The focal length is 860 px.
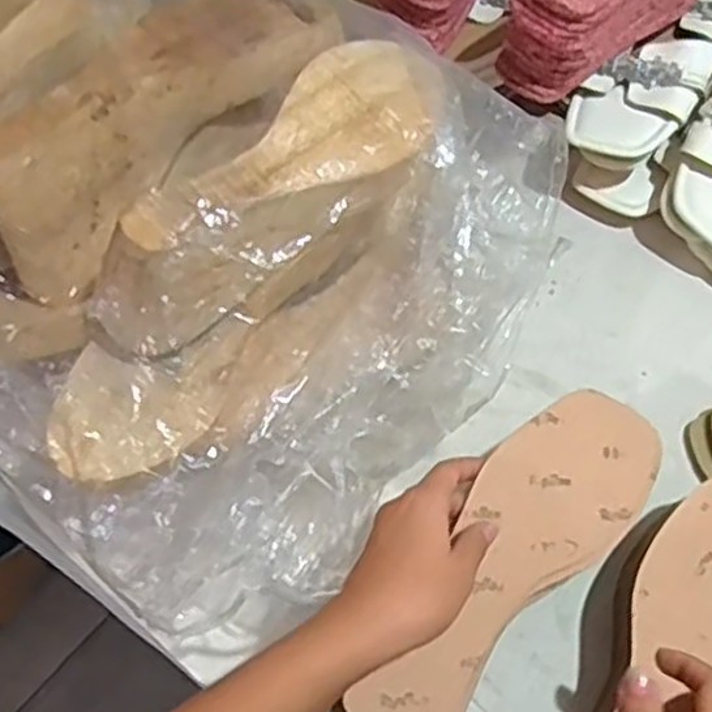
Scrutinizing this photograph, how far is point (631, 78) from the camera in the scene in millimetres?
644

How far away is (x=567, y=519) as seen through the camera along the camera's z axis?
49.2cm

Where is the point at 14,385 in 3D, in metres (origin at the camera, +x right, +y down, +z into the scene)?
(-0.162, 0.015, 0.441)

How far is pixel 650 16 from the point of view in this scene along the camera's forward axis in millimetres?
638

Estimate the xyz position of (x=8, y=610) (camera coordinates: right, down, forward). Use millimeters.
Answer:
(-485, 364, 1277)

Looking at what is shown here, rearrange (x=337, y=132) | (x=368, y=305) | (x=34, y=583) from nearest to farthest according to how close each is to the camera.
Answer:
(x=337, y=132), (x=368, y=305), (x=34, y=583)

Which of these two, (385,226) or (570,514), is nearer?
(570,514)

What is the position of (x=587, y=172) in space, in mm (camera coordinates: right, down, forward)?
(185, -145, 675)

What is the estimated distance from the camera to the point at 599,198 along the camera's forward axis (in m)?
0.659

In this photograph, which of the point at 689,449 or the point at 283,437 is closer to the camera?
the point at 283,437

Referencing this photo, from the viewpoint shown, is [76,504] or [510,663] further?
[510,663]

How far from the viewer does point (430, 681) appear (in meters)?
0.456

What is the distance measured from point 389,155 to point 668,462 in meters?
0.293

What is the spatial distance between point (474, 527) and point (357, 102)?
0.238 metres

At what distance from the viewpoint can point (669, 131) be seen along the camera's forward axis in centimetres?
62.8

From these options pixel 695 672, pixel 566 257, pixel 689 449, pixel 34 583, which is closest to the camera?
pixel 695 672

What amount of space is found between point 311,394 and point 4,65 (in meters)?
0.229

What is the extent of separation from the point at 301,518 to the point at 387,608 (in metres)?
0.089

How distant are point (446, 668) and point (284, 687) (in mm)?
111

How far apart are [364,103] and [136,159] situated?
12.5 centimetres

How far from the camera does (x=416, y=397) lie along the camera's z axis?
1.565 ft

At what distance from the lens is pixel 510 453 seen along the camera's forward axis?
0.502 metres

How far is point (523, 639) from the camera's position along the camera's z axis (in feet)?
1.734
